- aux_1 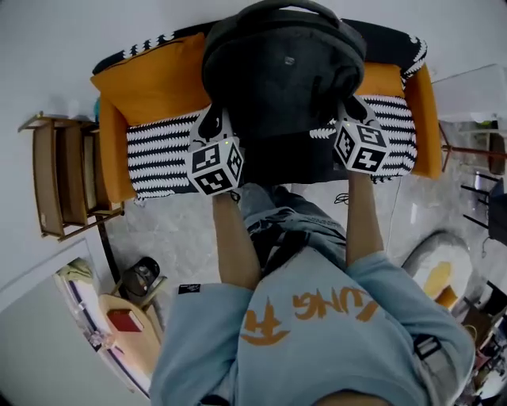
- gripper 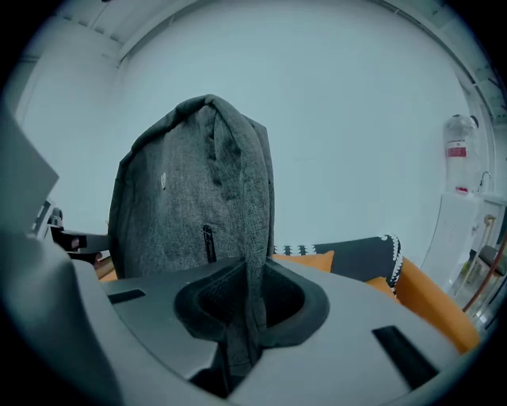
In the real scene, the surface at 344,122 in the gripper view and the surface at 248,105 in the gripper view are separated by 40.0 cm, point to point.
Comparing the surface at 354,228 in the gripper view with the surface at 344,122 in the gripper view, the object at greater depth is the surface at 354,228 in the gripper view.
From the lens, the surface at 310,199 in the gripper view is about 45.3 cm away.
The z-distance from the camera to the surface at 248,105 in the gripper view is 42.5 cm.
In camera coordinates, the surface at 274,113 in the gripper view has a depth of 41.3 cm.
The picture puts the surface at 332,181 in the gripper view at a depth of 42.2 cm.
